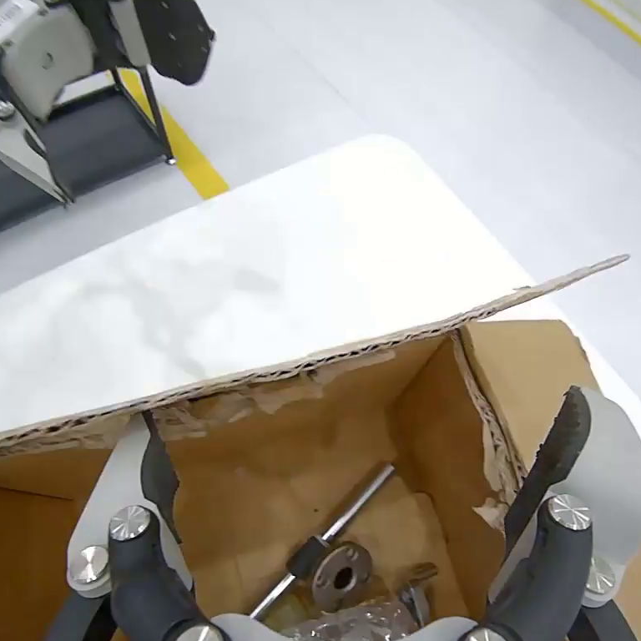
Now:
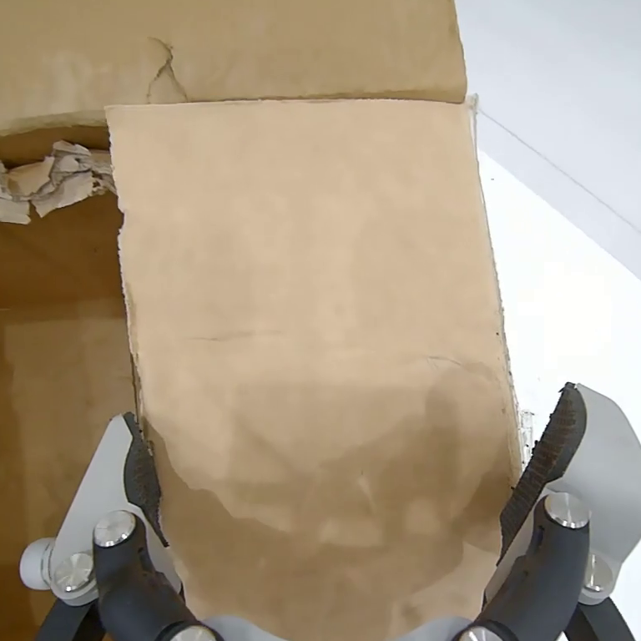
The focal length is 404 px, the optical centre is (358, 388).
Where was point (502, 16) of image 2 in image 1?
[593, 249]
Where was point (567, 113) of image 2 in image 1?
[633, 333]
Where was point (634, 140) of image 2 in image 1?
out of view
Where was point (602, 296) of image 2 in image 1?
out of view
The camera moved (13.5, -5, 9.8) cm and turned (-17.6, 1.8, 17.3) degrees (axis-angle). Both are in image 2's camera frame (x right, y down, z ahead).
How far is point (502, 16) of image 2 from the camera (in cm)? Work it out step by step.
In image 1: (593, 249)
Lens distortion: too large to triangulate
Depth by eye: about 101.9 cm
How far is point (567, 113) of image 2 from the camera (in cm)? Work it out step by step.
In image 1: (633, 333)
Lens distortion: too large to triangulate
Depth by eye: about 102.3 cm
